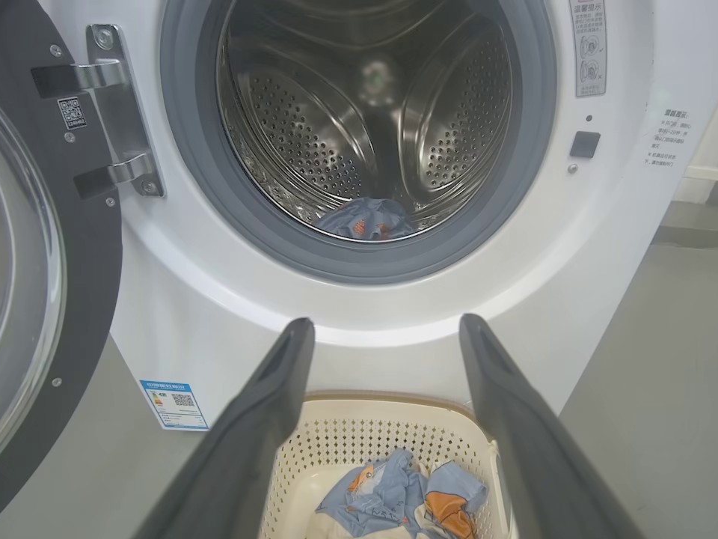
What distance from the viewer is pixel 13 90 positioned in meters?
0.219

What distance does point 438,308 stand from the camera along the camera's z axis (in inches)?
15.85

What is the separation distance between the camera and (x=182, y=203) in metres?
0.352

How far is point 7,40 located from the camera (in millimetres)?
211

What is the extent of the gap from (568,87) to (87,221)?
0.380m

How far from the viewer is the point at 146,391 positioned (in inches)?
19.38

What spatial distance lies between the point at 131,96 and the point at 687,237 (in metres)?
1.403

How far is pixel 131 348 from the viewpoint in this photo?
0.444 metres

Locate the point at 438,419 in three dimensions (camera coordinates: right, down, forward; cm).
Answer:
(10.1, 18.9, 45.5)

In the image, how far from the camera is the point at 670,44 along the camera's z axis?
22.9 centimetres

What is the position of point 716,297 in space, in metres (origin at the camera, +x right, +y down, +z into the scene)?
(0.888, 0.072, 0.800)

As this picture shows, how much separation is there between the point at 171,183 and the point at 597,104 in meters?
0.372

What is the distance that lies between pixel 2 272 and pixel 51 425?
0.439 feet

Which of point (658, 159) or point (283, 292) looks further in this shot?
point (283, 292)

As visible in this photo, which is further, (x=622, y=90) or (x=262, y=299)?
(x=262, y=299)

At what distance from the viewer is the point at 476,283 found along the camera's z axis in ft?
1.248

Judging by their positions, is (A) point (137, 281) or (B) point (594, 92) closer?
(B) point (594, 92)

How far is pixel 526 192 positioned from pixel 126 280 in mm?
402

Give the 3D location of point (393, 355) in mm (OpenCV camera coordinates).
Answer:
(41, 101, 427)

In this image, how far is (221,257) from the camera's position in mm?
384

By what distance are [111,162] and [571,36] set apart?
1.182ft
